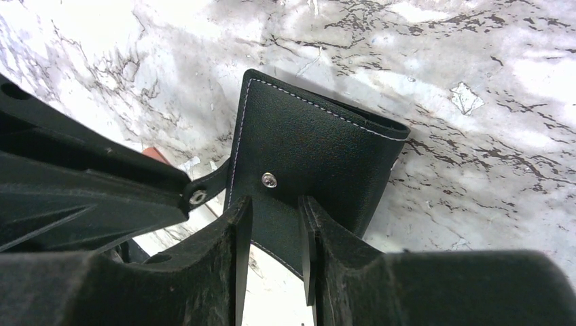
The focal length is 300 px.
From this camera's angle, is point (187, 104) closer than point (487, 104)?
No

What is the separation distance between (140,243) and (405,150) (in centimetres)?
33.0

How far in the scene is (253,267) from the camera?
22.5cm

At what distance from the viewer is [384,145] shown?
0.12 metres

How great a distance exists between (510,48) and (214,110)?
0.506ft

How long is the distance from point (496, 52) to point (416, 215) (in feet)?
0.24

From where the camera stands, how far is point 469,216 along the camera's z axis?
0.12 metres

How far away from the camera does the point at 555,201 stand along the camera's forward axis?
103 mm

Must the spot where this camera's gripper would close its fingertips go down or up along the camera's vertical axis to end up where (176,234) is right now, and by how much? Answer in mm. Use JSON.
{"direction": "down", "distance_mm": 49}

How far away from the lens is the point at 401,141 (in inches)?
4.67

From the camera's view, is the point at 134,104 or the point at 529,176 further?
the point at 134,104

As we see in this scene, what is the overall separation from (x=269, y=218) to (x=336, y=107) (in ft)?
0.23

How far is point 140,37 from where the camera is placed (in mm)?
211

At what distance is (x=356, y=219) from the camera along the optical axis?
137 millimetres

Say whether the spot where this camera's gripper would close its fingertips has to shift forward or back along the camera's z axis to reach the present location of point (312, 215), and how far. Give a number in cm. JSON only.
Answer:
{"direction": "back", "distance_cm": 3.7}

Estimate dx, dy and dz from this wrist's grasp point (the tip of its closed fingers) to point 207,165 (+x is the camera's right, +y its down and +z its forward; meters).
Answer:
(-0.054, -0.018, 0.067)

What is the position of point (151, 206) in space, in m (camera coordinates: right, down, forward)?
(-0.059, 0.018, 0.125)

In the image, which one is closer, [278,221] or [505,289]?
[505,289]

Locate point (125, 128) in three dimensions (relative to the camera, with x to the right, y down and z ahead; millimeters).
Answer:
(-153, -34, 272)

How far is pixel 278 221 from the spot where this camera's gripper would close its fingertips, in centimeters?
1.4

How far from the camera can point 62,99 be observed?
0.34m

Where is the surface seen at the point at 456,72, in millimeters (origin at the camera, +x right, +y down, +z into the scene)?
(62, -34, 108)

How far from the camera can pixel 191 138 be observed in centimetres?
21.6

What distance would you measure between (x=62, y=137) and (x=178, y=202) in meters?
0.05

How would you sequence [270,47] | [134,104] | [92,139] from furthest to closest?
1. [134,104]
2. [270,47]
3. [92,139]

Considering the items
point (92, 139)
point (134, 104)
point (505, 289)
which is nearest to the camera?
point (505, 289)

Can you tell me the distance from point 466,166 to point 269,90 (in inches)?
3.46
